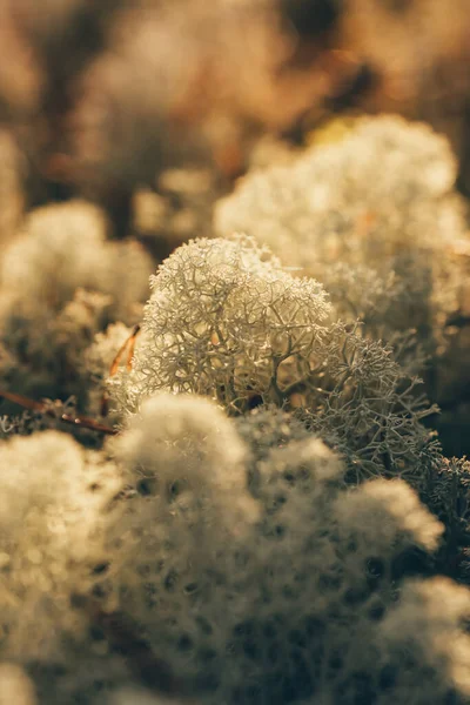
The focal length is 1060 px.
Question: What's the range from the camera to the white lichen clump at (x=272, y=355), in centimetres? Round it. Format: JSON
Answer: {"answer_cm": 28}

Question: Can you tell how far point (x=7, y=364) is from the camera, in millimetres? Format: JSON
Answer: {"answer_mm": 347}

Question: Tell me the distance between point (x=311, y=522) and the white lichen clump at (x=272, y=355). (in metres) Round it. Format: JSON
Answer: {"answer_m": 0.06}

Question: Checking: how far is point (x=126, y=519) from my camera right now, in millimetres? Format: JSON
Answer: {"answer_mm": 237}

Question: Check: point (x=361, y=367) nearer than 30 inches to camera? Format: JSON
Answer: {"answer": true}

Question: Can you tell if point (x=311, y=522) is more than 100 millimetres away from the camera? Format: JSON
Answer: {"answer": true}

